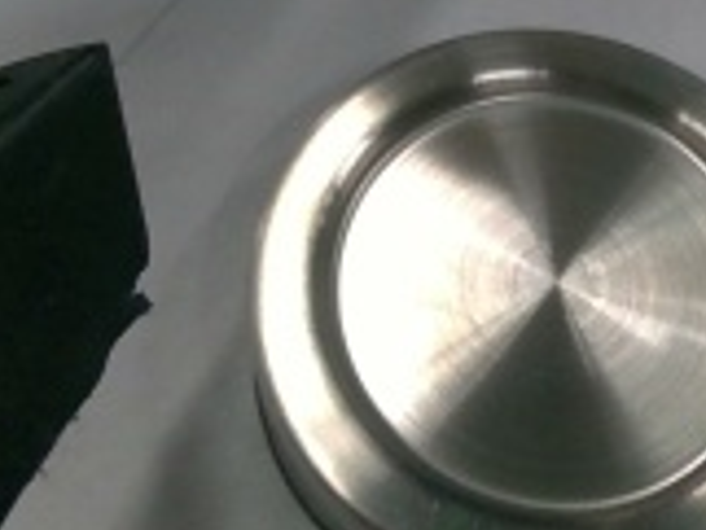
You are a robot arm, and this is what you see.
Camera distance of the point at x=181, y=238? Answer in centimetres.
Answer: 13.4
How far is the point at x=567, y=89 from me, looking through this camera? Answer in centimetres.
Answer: 12.5
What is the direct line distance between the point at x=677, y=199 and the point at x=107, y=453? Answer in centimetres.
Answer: 7.6
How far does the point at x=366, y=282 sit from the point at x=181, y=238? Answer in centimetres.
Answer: 3.0
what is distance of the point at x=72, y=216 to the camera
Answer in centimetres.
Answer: 8.0
